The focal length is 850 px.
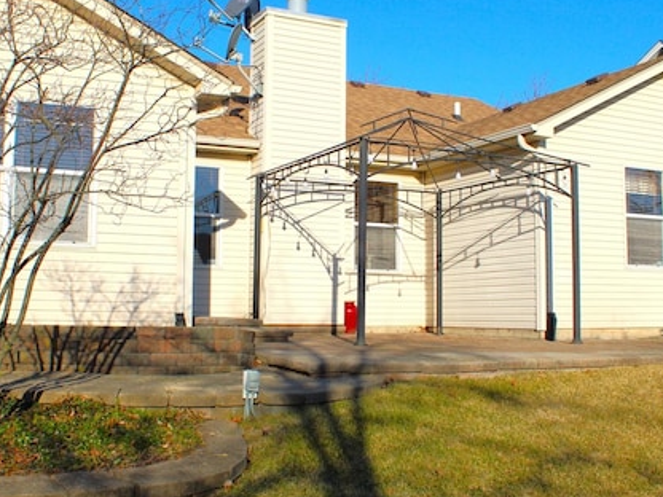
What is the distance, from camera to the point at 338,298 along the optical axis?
12791 millimetres

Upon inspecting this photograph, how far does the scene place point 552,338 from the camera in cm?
1179

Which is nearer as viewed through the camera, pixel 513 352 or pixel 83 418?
pixel 83 418

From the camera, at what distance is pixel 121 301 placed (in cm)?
899

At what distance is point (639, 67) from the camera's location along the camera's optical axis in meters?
13.1

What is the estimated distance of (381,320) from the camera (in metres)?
13.6

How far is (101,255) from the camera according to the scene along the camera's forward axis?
8.92 metres

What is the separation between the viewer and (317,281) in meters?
12.6

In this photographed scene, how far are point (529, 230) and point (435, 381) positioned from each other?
5329 mm

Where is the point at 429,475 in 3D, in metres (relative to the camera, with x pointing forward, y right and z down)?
(5.22, 0.60, 1.39)

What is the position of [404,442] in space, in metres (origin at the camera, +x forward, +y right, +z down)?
(5.81, 0.49, 1.32)

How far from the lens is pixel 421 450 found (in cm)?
565

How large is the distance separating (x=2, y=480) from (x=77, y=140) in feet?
9.36

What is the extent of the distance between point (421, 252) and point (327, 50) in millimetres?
3692

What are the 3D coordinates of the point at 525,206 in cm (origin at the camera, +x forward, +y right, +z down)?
(1246, 283, -62)

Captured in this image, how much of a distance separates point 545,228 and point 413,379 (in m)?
5.28

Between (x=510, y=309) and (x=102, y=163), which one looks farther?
(x=510, y=309)

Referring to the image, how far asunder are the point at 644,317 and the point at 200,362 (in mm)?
7936

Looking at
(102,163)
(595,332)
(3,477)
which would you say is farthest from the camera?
(595,332)

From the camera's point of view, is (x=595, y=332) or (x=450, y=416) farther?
(x=595, y=332)

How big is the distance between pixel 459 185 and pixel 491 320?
2250 mm

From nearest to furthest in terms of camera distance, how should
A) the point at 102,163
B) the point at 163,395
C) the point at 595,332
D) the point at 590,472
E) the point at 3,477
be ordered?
the point at 3,477 < the point at 590,472 < the point at 163,395 < the point at 102,163 < the point at 595,332

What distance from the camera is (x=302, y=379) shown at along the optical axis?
7390 mm
